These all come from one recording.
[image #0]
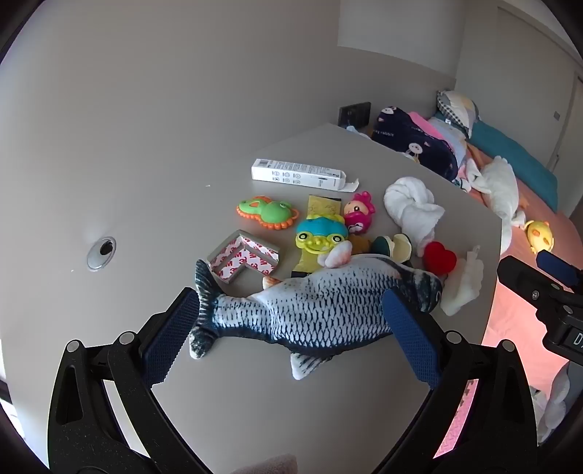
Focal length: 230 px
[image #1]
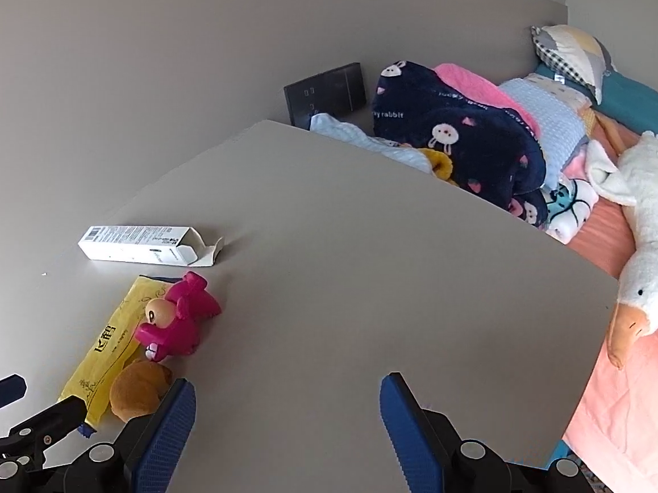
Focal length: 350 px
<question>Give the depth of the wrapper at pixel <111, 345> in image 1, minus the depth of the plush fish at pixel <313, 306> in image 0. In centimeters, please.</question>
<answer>5.9 cm</answer>
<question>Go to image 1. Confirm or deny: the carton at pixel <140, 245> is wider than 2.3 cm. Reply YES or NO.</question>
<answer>YES</answer>
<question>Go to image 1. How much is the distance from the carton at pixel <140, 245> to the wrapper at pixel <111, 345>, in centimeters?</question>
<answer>Roughly 9.8 cm</answer>
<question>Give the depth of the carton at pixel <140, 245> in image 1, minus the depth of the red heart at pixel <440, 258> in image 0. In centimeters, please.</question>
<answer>5.2 cm</answer>
